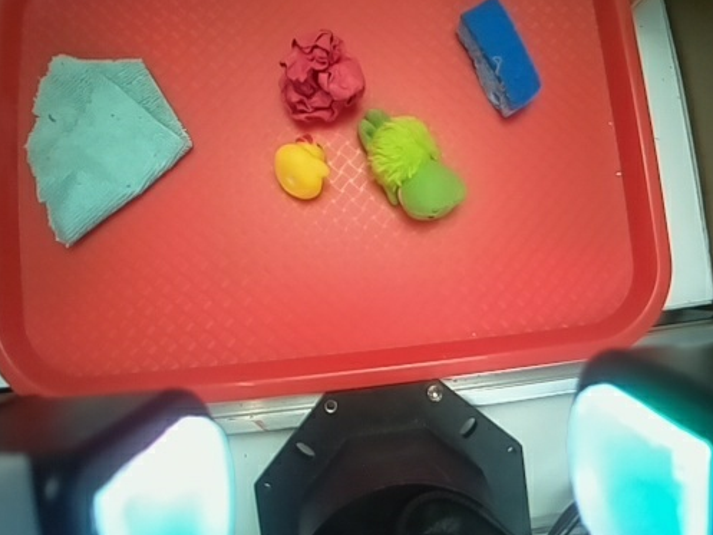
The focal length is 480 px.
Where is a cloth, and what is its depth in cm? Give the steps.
Position in the image: (99, 141)
Edge pixels: (32, 169), (160, 90)
Apparent size = √((160 − 32)² + (169 − 90)²) = 150 px
Actual size ≈ 8.6 cm
Distance from the camera = focal length × actual size / apparent size = 480 × 8.6 / 150 = 27.5 cm
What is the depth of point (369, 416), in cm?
25.7
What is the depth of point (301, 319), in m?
0.269
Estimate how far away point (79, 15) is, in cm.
26.6
